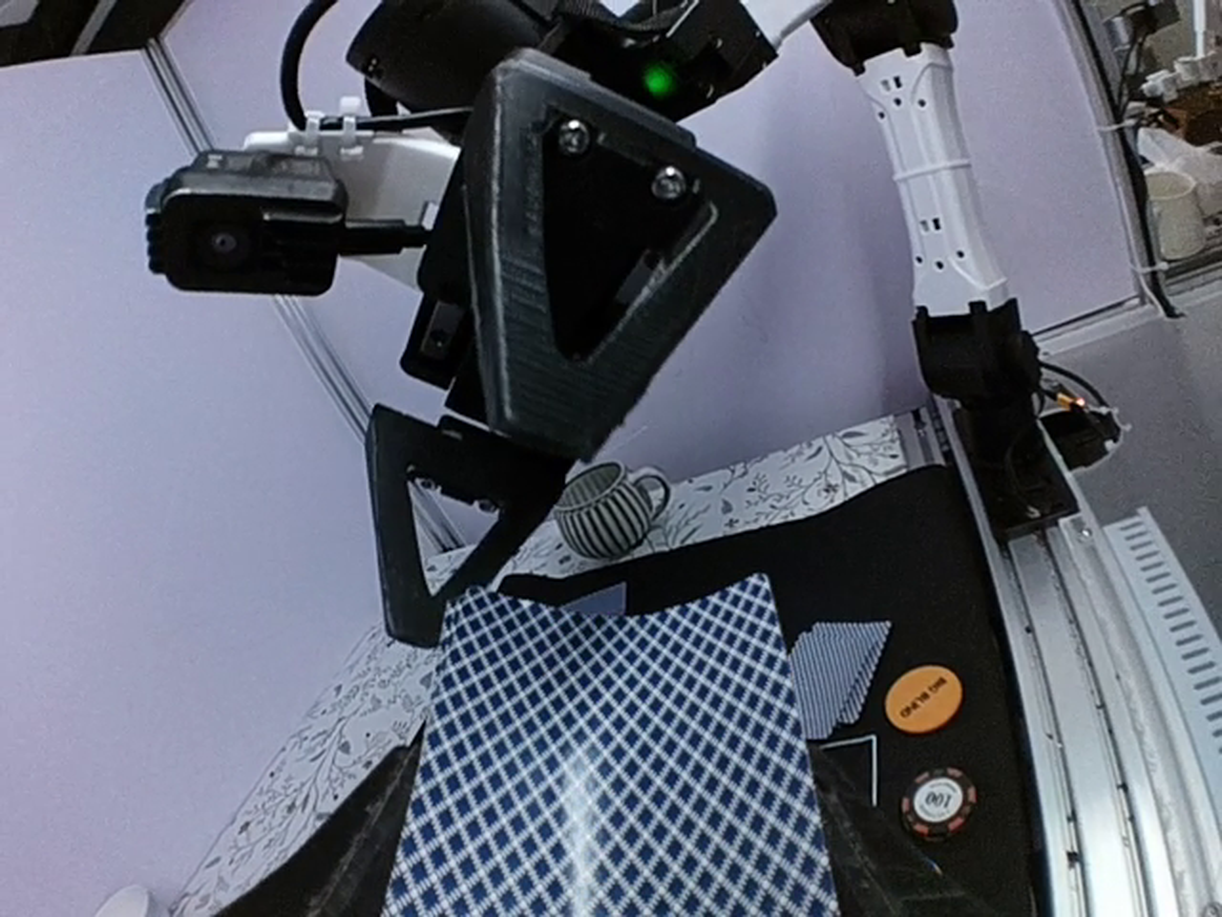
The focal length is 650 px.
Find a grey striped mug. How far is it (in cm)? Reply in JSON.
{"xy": [608, 511], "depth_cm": 67.0}
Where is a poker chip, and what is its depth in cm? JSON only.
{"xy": [940, 801], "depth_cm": 27.1}
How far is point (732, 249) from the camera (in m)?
0.12
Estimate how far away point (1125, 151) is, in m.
0.47
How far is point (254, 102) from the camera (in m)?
0.73
